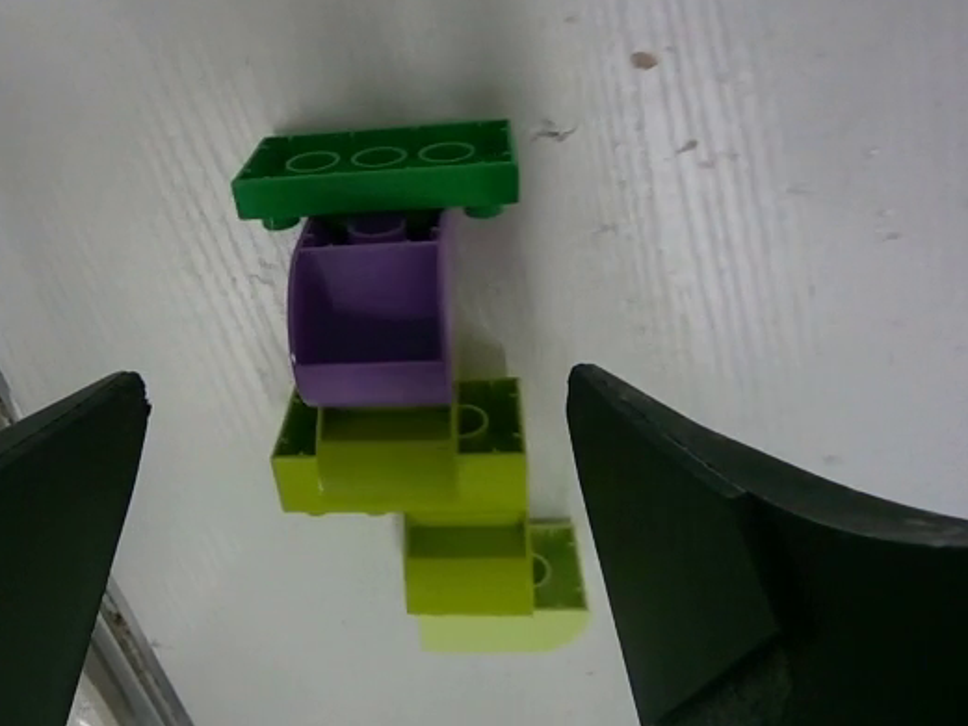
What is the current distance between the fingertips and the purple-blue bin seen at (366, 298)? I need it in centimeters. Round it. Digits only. 2
